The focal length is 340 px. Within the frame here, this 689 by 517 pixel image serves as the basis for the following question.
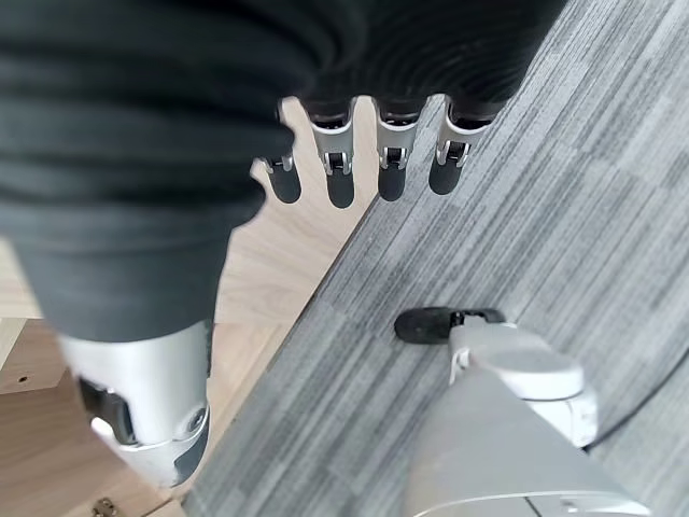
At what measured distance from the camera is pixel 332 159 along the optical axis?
15.9 cm

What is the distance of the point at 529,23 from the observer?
66 mm

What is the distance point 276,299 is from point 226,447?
366mm

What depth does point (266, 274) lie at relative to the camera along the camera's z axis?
17.67 inches

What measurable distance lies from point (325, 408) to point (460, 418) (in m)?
0.420

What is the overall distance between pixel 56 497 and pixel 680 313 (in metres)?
0.972

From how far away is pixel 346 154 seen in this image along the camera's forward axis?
0.157 metres

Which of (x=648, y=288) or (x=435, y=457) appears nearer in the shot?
(x=435, y=457)

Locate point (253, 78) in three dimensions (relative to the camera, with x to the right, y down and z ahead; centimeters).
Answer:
(-1.2, -3.1, 5.5)

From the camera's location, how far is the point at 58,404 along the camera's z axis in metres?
0.616

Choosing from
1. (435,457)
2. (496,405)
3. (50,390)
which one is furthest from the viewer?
(50,390)

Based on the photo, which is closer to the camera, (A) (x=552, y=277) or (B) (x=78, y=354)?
(B) (x=78, y=354)

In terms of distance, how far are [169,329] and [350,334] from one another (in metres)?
0.591

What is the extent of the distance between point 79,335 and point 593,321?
676 millimetres

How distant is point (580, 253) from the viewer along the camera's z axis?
1.827ft

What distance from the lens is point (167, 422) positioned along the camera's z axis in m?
0.077

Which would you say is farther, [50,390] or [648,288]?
[50,390]

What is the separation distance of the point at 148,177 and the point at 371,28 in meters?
0.046

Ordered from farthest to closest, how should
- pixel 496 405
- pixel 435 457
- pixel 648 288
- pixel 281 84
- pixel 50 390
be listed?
1. pixel 50 390
2. pixel 648 288
3. pixel 496 405
4. pixel 435 457
5. pixel 281 84

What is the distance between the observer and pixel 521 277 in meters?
0.576

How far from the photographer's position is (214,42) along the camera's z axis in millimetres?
47

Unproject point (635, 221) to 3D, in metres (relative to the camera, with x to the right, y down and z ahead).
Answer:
(0.492, -0.082, 0.541)

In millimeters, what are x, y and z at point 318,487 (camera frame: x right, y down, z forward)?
(-16, 393, 626)
